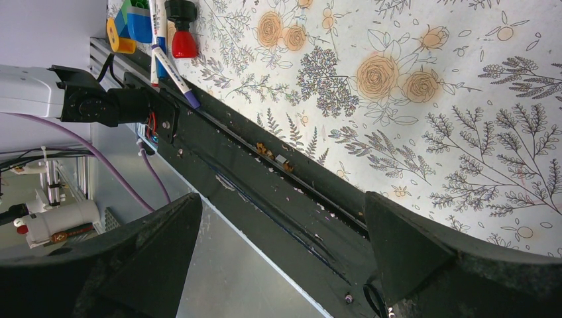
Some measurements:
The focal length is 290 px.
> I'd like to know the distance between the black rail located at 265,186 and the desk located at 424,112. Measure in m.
about 0.214 m
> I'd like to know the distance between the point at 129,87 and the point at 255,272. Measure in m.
about 0.428 m
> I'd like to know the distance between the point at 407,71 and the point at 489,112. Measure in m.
about 0.072 m
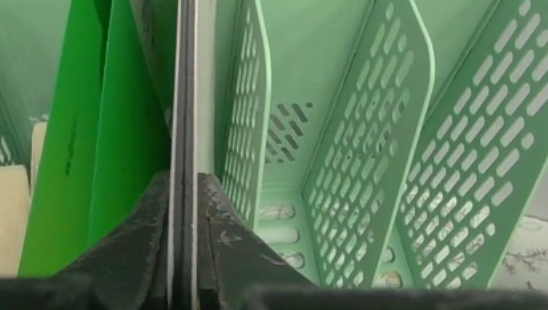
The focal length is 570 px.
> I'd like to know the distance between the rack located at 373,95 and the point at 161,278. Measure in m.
about 0.298 m
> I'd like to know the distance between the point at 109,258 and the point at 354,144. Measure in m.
about 0.325 m
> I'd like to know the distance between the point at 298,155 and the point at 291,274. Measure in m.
about 0.408 m
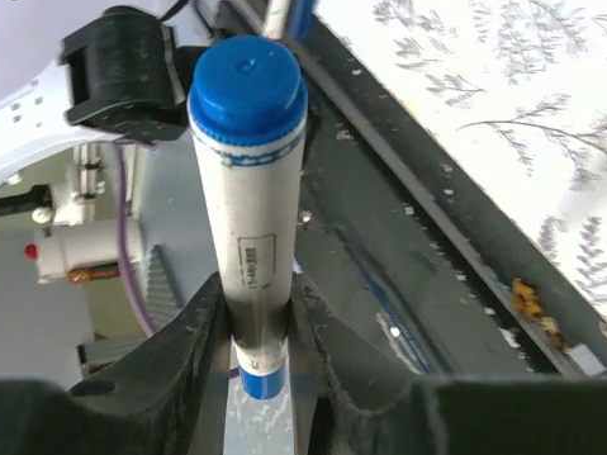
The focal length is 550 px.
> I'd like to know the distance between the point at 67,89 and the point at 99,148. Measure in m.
about 0.938 m
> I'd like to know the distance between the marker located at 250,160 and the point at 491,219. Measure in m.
about 0.223 m
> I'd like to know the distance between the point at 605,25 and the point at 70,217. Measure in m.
about 1.333 m
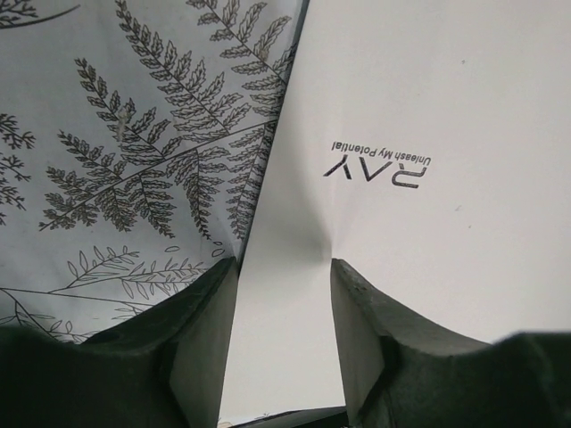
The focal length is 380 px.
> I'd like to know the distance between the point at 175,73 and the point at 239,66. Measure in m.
about 0.018 m
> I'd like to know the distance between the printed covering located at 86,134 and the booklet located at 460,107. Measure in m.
about 0.120 m
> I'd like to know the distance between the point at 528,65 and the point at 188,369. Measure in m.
about 0.144 m
